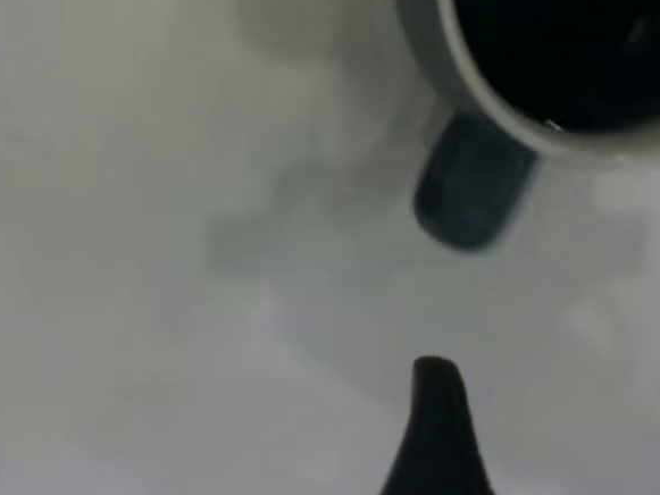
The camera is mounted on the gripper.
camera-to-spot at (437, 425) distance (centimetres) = 9.9
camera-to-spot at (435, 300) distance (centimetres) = 29.3
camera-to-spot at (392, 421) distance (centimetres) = 31.4
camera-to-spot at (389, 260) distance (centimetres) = 28.9
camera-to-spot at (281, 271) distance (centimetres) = 29.5
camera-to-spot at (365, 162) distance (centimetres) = 27.7
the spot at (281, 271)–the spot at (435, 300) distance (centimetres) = 6.7
